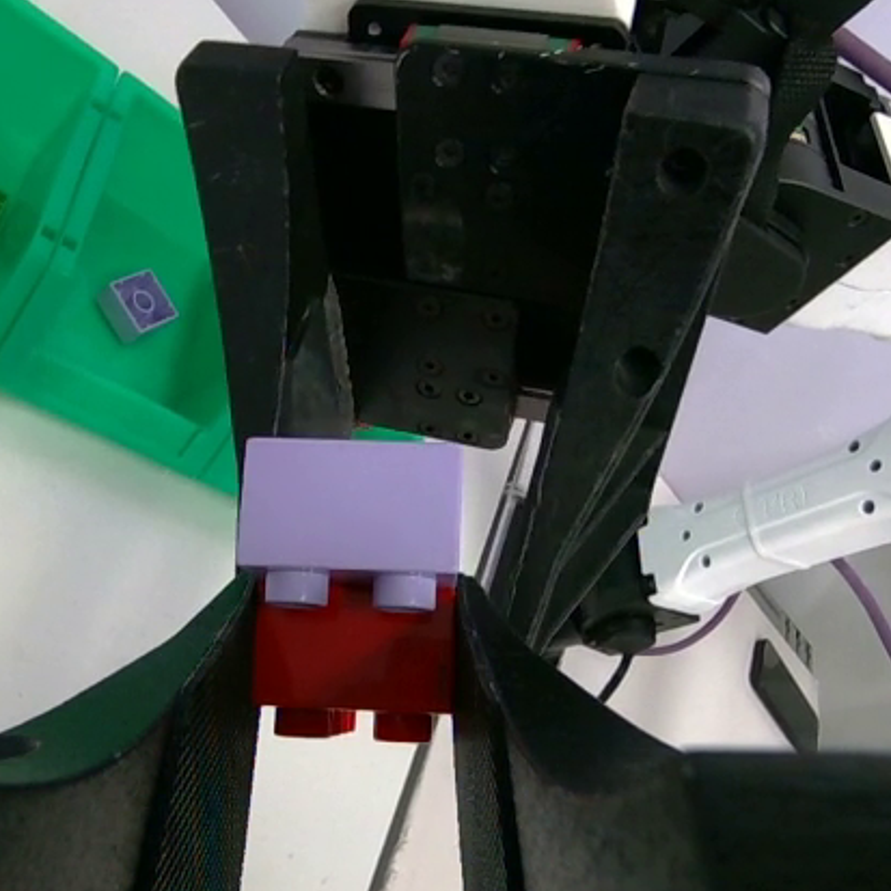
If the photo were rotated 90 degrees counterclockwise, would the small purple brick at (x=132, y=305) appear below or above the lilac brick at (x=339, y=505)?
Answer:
below
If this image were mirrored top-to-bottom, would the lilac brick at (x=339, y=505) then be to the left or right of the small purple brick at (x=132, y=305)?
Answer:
right
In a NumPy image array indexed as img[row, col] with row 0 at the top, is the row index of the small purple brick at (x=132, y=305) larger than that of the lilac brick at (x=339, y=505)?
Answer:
no
